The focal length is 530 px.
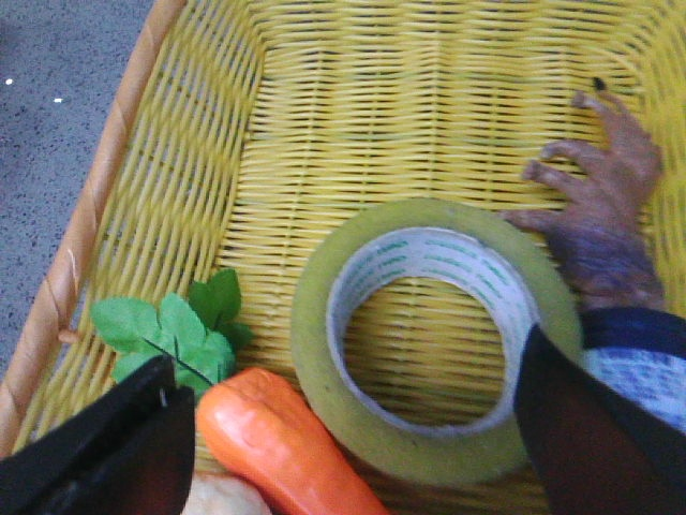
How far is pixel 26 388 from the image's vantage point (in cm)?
21.0

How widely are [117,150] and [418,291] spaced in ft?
0.527

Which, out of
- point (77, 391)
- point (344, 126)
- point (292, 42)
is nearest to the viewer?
point (77, 391)

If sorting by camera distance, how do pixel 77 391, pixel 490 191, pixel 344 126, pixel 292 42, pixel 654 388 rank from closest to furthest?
pixel 654 388 → pixel 77 391 → pixel 490 191 → pixel 344 126 → pixel 292 42

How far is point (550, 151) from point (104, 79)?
28.7 centimetres

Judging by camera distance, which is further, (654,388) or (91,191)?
(91,191)

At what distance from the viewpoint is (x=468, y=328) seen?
25.6 centimetres

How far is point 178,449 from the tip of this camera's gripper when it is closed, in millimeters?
38

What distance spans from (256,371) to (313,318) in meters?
0.034

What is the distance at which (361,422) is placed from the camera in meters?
0.196

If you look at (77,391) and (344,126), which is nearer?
(77,391)

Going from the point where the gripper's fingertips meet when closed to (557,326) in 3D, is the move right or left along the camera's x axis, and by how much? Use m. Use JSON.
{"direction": "right", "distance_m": 0.080}

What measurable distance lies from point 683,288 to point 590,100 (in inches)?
4.05

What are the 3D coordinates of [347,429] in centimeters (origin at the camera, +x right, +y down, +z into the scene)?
(0.3, 6.8, 19.6)

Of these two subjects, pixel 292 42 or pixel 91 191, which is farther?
pixel 292 42

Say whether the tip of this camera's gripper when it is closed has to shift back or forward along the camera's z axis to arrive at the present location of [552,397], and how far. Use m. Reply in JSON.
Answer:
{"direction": "back", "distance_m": 0.020}

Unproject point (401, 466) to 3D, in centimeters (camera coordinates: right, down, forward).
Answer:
(2.2, 7.8, 18.8)

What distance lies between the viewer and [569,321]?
0.204 meters

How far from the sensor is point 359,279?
237mm

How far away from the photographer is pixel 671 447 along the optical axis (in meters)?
0.073

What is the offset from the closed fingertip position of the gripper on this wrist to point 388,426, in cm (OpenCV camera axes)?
(1.5, 3.4, 7.7)

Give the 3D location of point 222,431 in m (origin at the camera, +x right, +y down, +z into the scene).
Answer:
(-0.046, 0.074, 0.210)

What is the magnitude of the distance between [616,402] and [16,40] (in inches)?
17.67

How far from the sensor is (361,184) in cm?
29.6

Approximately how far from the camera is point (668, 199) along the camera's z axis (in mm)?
252

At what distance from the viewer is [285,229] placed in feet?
0.938

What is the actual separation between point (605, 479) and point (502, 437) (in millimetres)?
116
